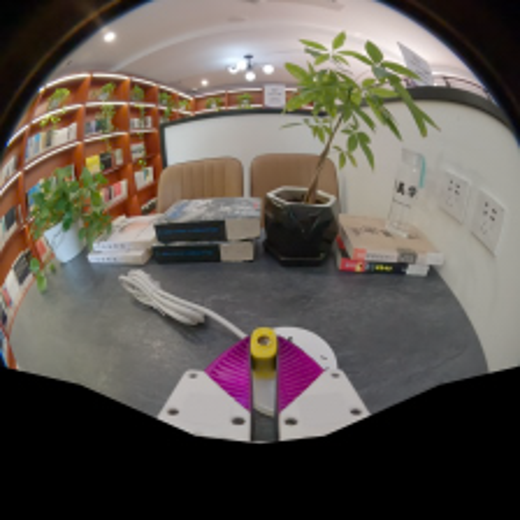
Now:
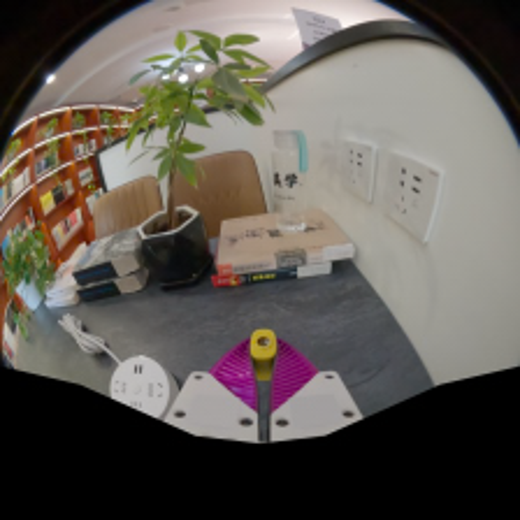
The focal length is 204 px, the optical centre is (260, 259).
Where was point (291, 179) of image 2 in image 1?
[412, 191]
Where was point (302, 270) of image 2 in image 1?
[411, 268]
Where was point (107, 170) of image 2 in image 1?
[171, 146]
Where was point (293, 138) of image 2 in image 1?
[417, 158]
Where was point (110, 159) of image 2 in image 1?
[176, 135]
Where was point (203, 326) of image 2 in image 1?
[338, 303]
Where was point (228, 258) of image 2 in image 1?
[360, 245]
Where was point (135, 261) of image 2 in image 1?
[259, 227]
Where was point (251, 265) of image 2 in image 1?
[380, 254]
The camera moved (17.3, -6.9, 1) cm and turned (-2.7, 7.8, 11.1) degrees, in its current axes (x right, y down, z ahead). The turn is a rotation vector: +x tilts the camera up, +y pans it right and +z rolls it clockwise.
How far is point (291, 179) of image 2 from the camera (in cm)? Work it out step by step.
Same point in image 1: (412, 191)
Lens distortion: too large to triangulate
Estimated depth ≈ 31.0 cm
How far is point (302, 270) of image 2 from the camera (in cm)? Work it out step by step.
Same point in image 1: (411, 268)
Lens distortion: too large to triangulate
Estimated depth ≈ 33.9 cm
